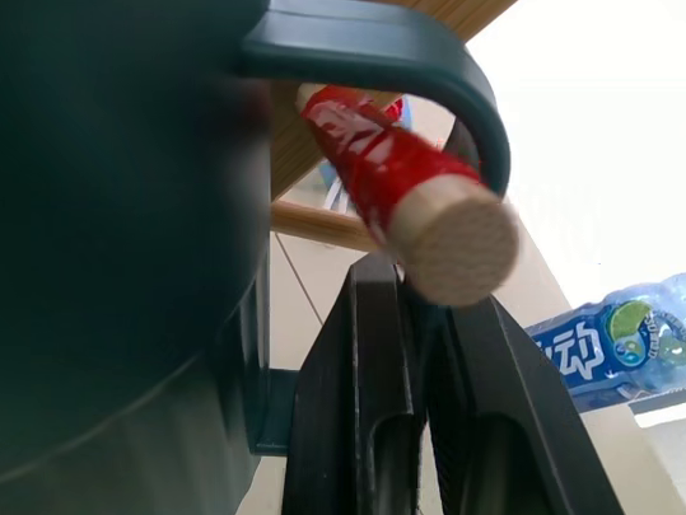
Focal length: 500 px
**Question:** the camera and the spot at pixel (645, 338) more than 60 cm apart?
**Answer:** No

**Question:** What's the depth to the spot at pixel (461, 453)? Tell me briefly.
**Answer:** It's roughly 6.4 cm from the lens.

**Question:** I'd like the distance from the camera to the spot at pixel (77, 193). Tell me briefly.
**Answer:** Close to 4.9 cm.

**Question:** distance from camera to the spot at pixel (609, 298)? Tell me briefly.
**Answer:** It's about 29.6 cm away.

**Question:** Say whether the spot at pixel (480, 364) is located less than 4.3 cm from the camera that shot this.
**Answer:** No

